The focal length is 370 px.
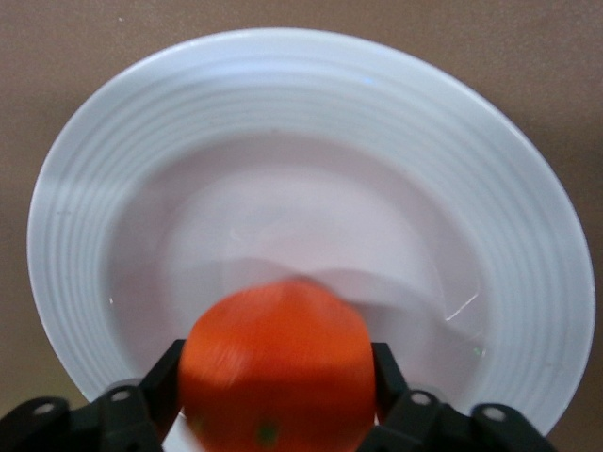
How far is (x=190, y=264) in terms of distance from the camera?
160 millimetres

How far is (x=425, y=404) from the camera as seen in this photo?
0.106 metres

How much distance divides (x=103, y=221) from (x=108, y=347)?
65 mm

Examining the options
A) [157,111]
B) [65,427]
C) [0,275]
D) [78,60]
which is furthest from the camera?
[0,275]

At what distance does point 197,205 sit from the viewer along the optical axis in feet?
0.498

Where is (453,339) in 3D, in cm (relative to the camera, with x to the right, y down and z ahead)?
(6.3, 4.6, 15.3)

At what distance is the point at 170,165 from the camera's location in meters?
0.134

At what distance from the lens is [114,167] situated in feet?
0.439

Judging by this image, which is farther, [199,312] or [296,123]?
[199,312]

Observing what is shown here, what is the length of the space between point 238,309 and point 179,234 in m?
0.045

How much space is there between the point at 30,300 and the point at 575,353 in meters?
0.265

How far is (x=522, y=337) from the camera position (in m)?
0.137

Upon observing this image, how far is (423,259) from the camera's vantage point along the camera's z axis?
0.143 m

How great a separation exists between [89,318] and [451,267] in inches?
6.19

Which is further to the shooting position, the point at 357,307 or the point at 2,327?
the point at 2,327

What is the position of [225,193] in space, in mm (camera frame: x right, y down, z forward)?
(-31, -14, 143)

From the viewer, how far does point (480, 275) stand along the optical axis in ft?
0.440

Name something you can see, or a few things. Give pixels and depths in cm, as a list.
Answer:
- orange (277, 363): 11.5 cm
- plate (528, 235): 12.0 cm
